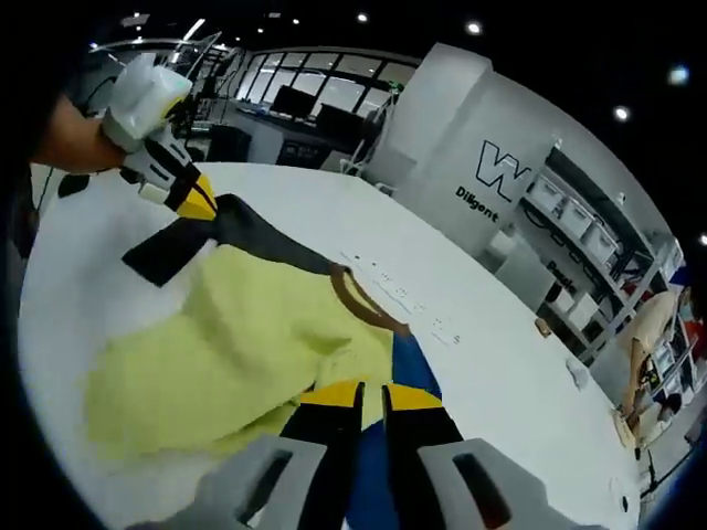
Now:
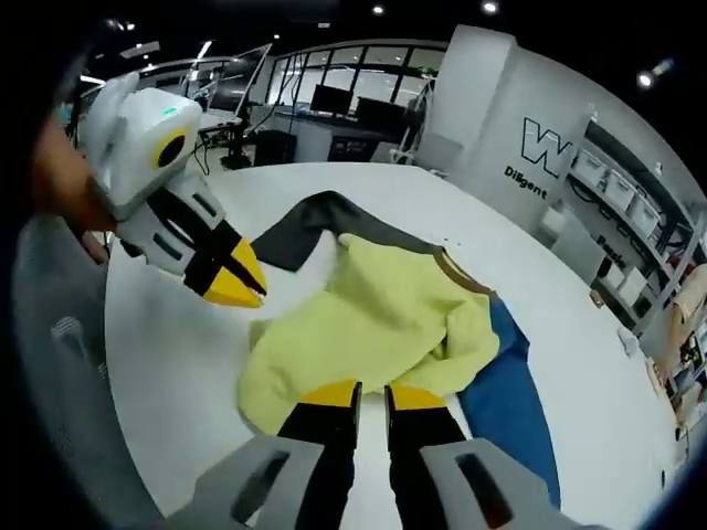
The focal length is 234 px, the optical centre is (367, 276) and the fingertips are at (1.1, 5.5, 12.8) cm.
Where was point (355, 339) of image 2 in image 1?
[193, 376]
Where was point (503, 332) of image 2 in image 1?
[407, 380]
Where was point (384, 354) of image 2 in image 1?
[223, 404]
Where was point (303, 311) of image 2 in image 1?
[150, 335]
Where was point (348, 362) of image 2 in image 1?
[182, 404]
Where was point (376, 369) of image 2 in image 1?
[207, 421]
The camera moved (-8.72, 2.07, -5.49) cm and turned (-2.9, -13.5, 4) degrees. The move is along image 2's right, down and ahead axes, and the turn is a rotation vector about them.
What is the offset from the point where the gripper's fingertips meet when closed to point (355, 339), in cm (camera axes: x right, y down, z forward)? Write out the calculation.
Same point in image 1: (193, 376)
Lens distortion: too large to triangulate
Depth ≈ 22.4 cm
Right of the camera ≈ -1.2 cm
Down from the camera ≈ 6.2 cm
Offset = (right, down, depth) - fingertips = (-1.2, 6.2, 22.4) - (1.1, 5.5, 12.8) = (-2.3, 0.7, 9.6) cm
Between the fingers? no
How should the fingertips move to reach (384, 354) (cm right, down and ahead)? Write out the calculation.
Same point in image 1: (223, 404)
Lens distortion: too large to triangulate
Depth ≈ 20.5 cm
Right of the camera ≈ 1.6 cm
Down from the camera ≈ 7.2 cm
Offset = (right, down, depth) - fingertips = (1.6, 7.2, 20.5) - (1.1, 5.5, 12.8) = (0.5, 1.7, 7.7) cm
Between the fingers? no
